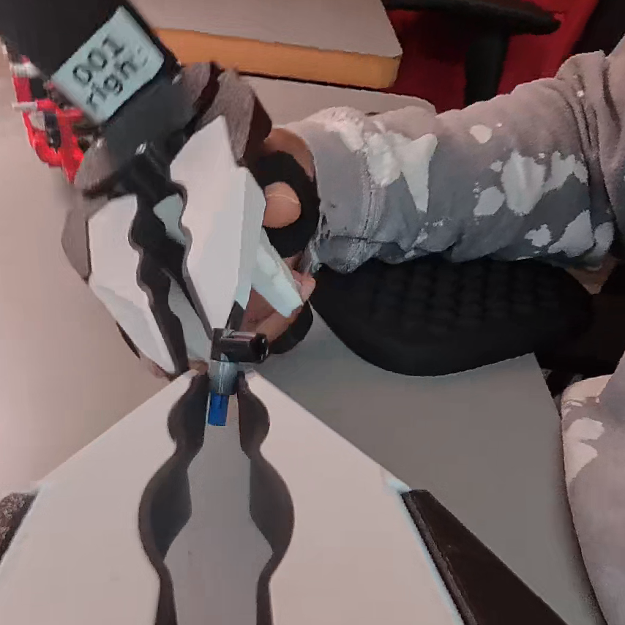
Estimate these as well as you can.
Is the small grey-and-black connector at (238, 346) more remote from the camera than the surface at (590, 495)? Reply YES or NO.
NO
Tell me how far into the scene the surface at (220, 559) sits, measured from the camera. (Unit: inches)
9.1in
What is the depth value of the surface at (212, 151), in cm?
21.7cm
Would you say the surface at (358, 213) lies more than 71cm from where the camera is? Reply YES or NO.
NO
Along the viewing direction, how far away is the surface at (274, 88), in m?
0.678m
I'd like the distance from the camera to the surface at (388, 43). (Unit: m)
0.739m
